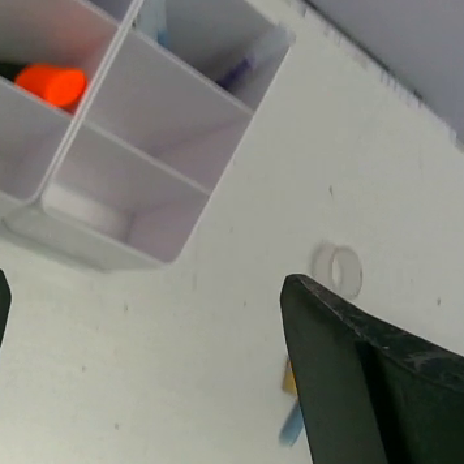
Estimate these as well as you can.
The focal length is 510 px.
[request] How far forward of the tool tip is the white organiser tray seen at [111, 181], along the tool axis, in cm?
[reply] roughly 15.1 centimetres
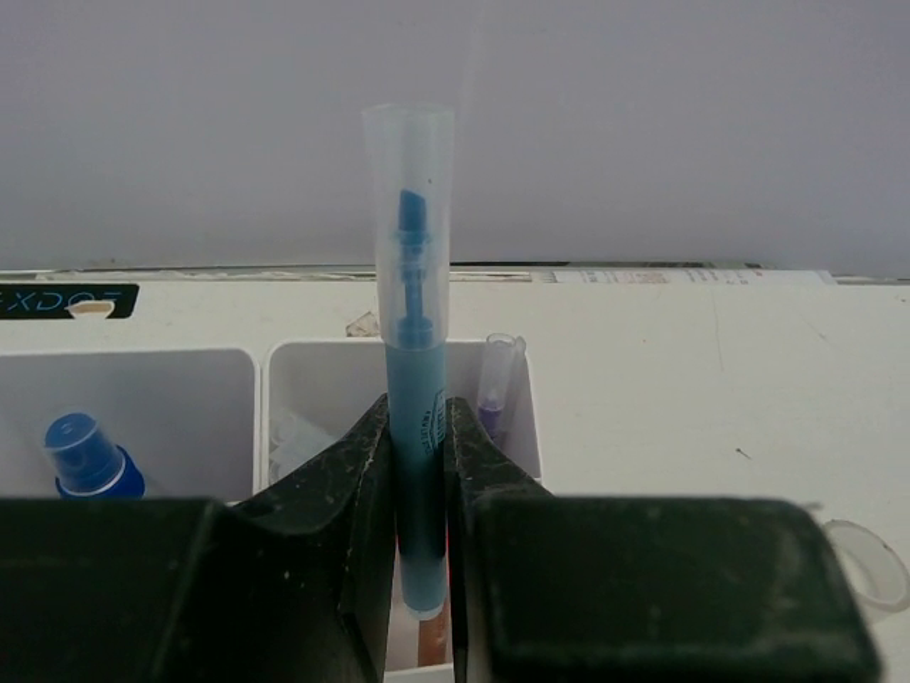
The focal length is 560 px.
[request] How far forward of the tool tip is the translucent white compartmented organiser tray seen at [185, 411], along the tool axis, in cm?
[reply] roughly 2.7 centimetres
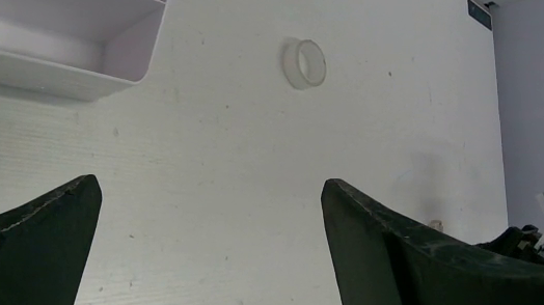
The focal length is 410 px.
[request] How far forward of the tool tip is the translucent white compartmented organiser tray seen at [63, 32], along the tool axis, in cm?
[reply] roughly 16.0 centimetres
